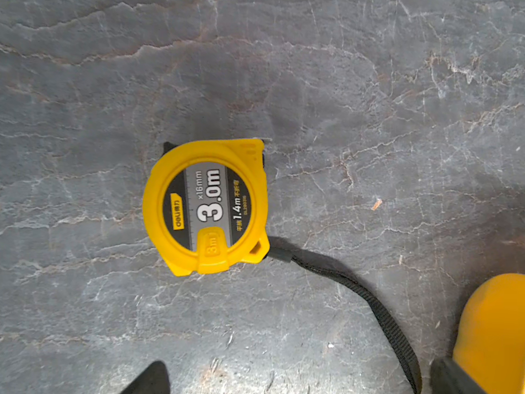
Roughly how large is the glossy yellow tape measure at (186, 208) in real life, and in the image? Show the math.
Real size ≈ 5.6 cm
Endpoints: (143, 211), (267, 203)
Apparent size = √((267 − 143)² + (211 − 203)²) = 124 px
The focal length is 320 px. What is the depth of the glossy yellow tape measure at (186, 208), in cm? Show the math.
Distance = focal length × real size ÷ apparent size = 320 × 5.6 ÷ 124 = 14.5 cm
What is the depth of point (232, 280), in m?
0.18
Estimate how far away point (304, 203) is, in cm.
19.2
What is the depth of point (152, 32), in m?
0.17
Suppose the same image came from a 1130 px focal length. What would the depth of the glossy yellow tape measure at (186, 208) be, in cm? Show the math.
Distance = focal length × real size ÷ apparent size = 1130 × 5.6 ÷ 124 = 51.0 cm
